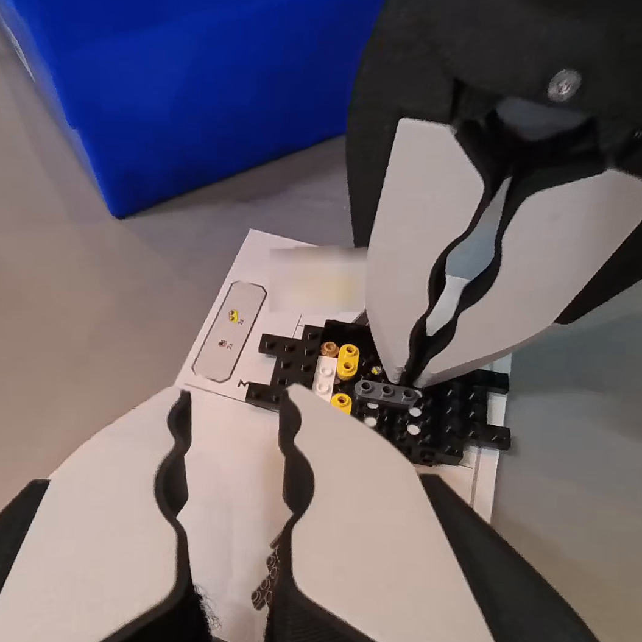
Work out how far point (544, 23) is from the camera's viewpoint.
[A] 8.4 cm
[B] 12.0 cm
[B]
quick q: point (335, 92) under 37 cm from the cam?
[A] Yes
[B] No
[A]
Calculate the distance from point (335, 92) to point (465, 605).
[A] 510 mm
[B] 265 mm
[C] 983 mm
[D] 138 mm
[B]
